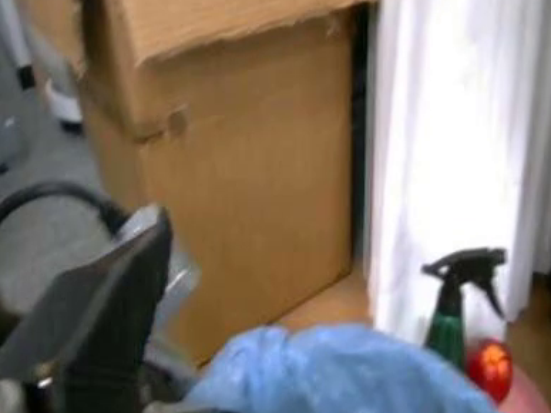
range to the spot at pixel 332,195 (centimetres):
79.1
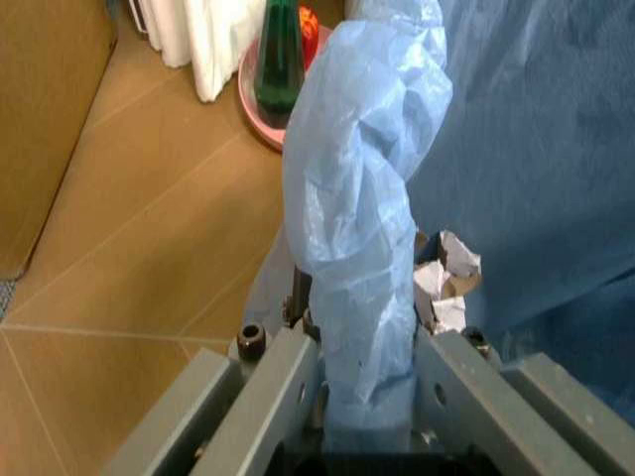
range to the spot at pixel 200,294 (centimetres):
41.5
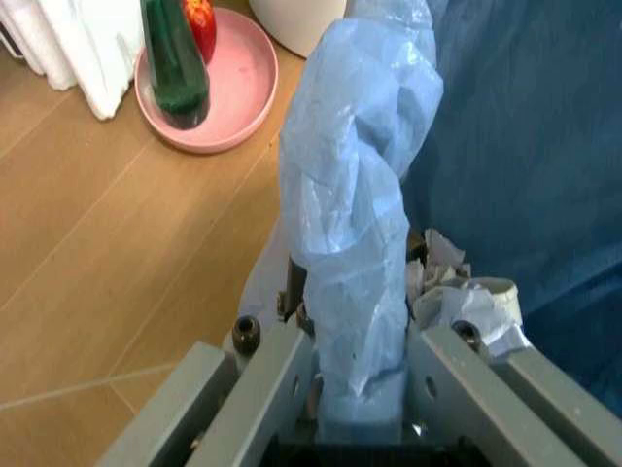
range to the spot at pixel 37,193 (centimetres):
42.4
